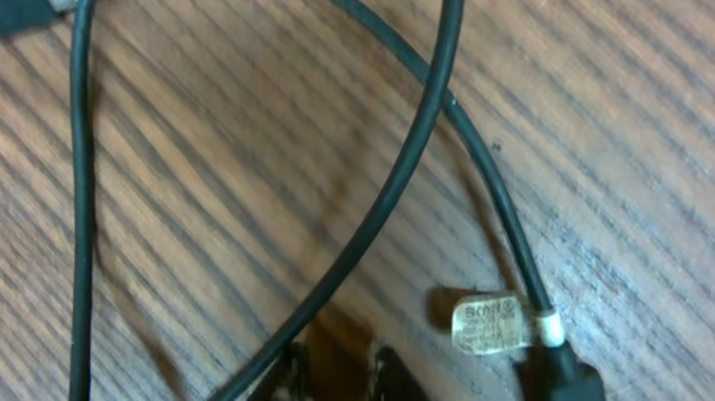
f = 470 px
### Suppose the black plug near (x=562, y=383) gets flicked horizontally so it crosses the whole picture before leaving. Does it go left or right?
left

### To move the white label tag near (x=492, y=327) closer to the middle of the picture, which way would it have to go, right or left?
left

